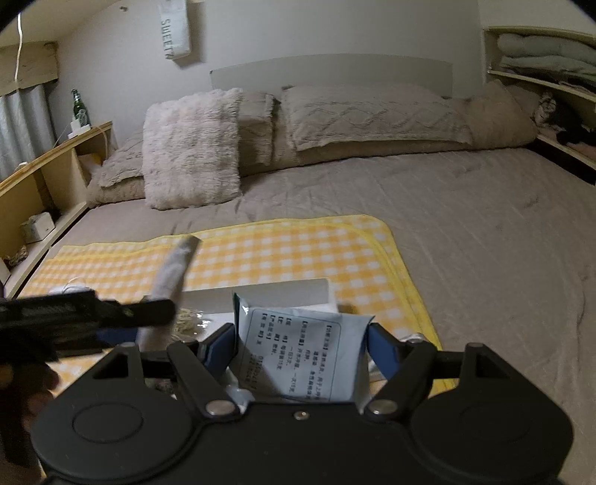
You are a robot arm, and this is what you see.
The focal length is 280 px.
Checking the pale packet at pixel (304, 358) against the fluffy pillow at pixel (192, 149), the one with less depth is the pale packet.
The depth of the spot at pixel (92, 393) is five centimetres.
In terms of distance to the camera, between the yellow checked cloth at pixel (282, 250) and the spot at pixel (320, 131) the larger belongs to the spot at pixel (320, 131).
Depth-wise, of the spot at pixel (336, 244) and the spot at pixel (300, 147), the nearer is the spot at pixel (336, 244).
Depth comparison of the spot at pixel (444, 110) and the spot at pixel (460, 99): the farther is the spot at pixel (460, 99).
